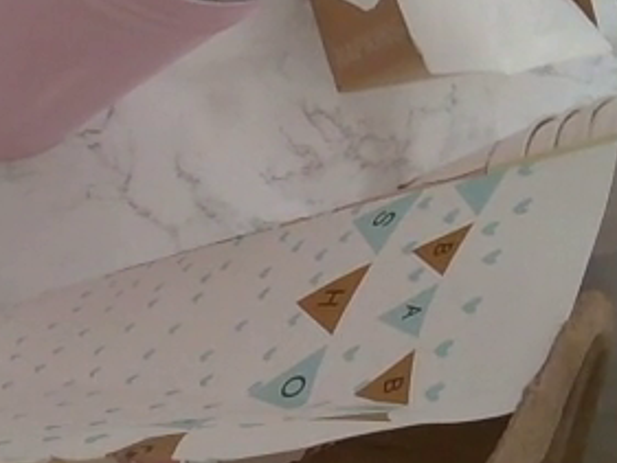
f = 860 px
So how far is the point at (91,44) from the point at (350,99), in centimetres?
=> 27.8
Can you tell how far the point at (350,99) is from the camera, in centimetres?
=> 53.0
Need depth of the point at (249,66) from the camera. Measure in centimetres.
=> 47.9
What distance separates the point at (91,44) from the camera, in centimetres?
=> 26.8
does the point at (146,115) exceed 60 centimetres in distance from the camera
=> No.
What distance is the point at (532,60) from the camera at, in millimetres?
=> 579
